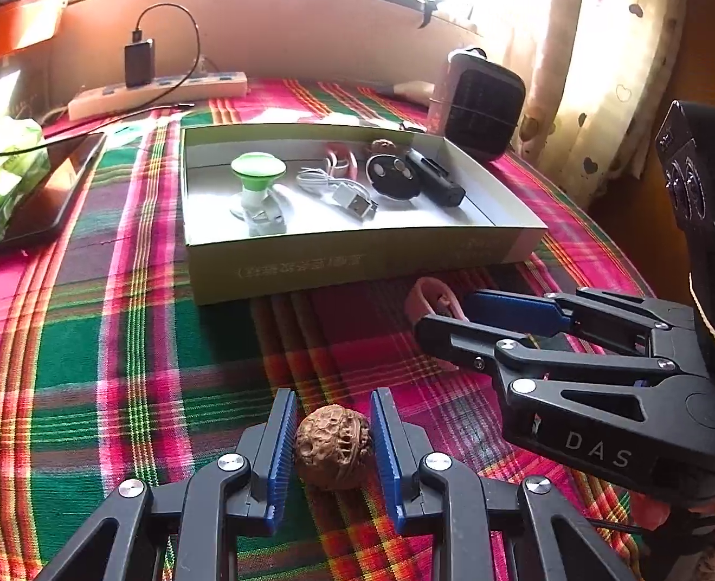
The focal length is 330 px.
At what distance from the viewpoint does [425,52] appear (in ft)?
1.820

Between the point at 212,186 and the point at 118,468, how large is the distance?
18.6cm

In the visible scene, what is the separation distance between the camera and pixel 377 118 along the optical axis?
0.419 m

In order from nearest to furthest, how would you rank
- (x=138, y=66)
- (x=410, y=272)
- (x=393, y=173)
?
(x=410, y=272), (x=393, y=173), (x=138, y=66)

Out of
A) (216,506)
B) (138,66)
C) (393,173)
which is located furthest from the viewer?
(138,66)

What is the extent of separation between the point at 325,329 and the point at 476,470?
95 mm

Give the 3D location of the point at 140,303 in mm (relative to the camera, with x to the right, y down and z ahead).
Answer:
(-105, 5, 137)

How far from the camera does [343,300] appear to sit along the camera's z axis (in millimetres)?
171

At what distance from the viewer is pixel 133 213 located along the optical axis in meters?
0.179

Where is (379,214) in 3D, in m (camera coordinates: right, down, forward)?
(0.016, -0.054, 0.232)

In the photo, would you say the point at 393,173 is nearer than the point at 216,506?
No

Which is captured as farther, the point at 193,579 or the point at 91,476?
the point at 91,476

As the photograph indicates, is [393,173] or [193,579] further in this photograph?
[393,173]

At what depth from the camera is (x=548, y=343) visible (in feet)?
0.630

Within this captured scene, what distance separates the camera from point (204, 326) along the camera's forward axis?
0.459 ft

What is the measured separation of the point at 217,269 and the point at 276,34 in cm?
55.1

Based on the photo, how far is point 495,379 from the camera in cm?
11.0

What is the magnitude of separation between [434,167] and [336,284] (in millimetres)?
157

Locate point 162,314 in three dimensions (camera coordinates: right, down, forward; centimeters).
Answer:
(-9.1, 1.0, 13.7)

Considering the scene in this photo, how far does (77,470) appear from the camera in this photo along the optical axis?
7.9 cm

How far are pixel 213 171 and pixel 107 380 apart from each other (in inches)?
6.82

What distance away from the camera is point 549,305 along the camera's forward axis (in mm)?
142

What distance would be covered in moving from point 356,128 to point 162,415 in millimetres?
254
